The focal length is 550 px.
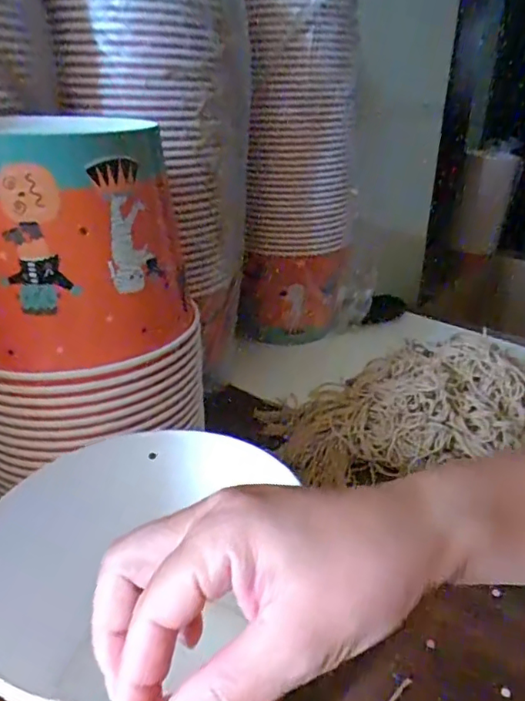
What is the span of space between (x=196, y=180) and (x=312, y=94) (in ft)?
0.726

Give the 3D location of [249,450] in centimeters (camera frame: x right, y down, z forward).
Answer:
(-0.8, 5.9, 32.8)

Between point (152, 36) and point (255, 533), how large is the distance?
413 mm

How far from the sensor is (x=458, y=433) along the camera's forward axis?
0.500 meters

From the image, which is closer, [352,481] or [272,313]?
[352,481]

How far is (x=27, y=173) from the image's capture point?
0.292 meters

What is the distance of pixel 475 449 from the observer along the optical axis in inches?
19.51

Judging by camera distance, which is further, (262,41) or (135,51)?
(262,41)

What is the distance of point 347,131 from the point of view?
0.660m

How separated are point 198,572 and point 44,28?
447 millimetres

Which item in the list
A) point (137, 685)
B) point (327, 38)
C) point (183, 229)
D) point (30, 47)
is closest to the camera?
point (137, 685)

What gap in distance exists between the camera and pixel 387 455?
0.510 metres

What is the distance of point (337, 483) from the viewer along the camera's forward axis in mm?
495

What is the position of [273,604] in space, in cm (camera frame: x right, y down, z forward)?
(0.4, 8.2, 18.0)

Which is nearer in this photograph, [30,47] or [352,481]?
[30,47]

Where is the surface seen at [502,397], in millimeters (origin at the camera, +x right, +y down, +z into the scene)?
(255, 50, 572)

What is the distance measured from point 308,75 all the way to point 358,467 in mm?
437

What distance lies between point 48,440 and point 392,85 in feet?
2.107

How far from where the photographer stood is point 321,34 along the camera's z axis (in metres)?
0.582

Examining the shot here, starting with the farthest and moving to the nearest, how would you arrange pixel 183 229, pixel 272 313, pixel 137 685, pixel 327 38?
pixel 272 313, pixel 327 38, pixel 183 229, pixel 137 685

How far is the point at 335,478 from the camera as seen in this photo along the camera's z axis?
49.6 cm

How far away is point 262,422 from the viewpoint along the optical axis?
58.0 centimetres

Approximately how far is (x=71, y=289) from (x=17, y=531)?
130 millimetres
